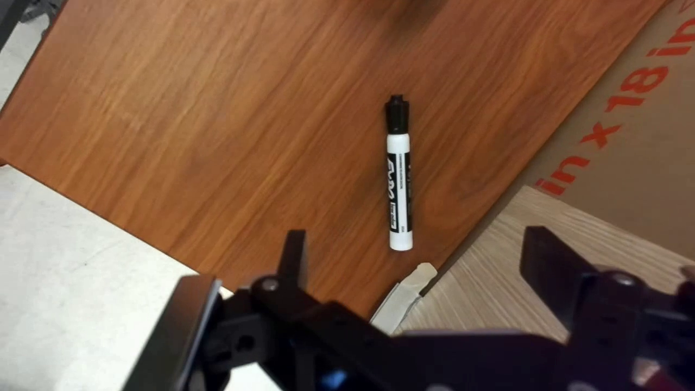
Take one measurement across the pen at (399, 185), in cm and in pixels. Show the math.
Physical size: about 11.9 cm
Endpoints: (397, 94), (401, 251)
Size in pixels = sqrt((401 - 397)^2 + (251 - 94)^2) = 157 px
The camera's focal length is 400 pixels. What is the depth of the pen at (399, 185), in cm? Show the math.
Distance from the camera = focal length * physical size / size in pixels = 400 * 11.9 / 157 = 30.3 cm
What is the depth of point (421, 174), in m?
0.31
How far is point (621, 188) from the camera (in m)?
0.25
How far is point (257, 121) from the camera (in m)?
0.29
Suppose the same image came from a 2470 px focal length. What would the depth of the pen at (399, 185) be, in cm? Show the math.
Distance from the camera = focal length * physical size / size in pixels = 2470 * 11.9 / 157 = 187.2 cm
